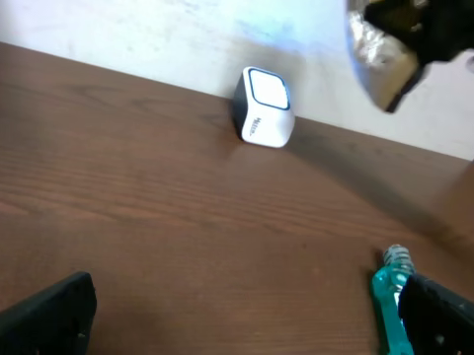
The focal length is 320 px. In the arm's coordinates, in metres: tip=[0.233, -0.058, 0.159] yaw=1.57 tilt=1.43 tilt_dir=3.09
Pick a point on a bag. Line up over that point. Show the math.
Bag: at (376, 54)
Spot straight below the gripper: below the picture
Error right in the picture ~ 0.130 m
Error up in the picture ~ 0.295 m
Picture right, in the arm's axes = (cos(yaw), sin(yaw)) = (cos(1.57), sin(1.57)) = (0.001, 1.000)
Picture up, in the arm's axes = (-sin(yaw), cos(yaw)) = (-1.000, 0.001)
Move = error right * picture right + error up * picture up = 0.130 * (0.001, 1.000) + 0.295 * (-1.000, 0.001) = (-0.295, 0.130) m
Target = tip + move = (0.233, -0.058) + (-0.295, 0.130) = (-0.062, 0.072) m
Length of the move = sqrt((-0.295)**2 + 0.130**2) = 0.322 m
Lined up to begin with (within 0.02 m)? 0.322 >= 0.02, so no
